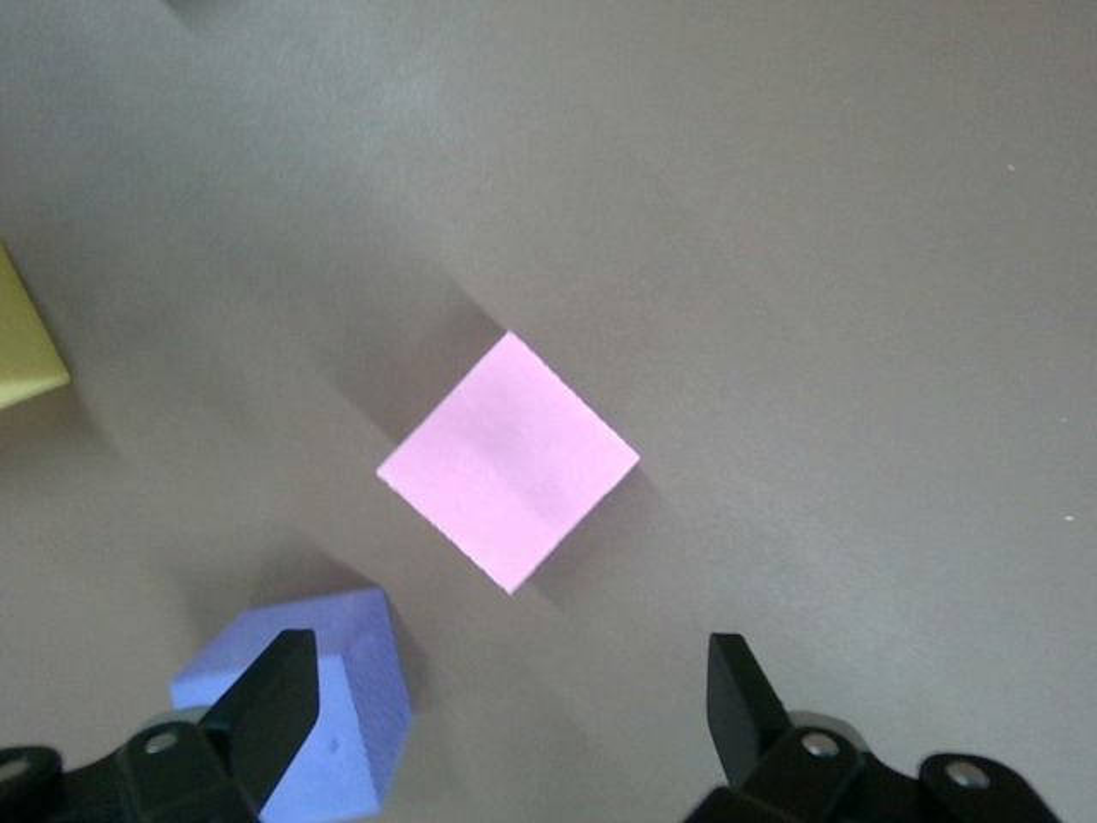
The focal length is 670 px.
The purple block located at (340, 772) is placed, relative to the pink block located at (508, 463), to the left in this shot.
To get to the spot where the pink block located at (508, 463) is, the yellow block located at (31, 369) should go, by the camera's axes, 18.1 centimeters to the right, 3.3 centimeters down and 3.3 centimeters back.
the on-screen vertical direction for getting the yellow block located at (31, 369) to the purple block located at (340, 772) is down
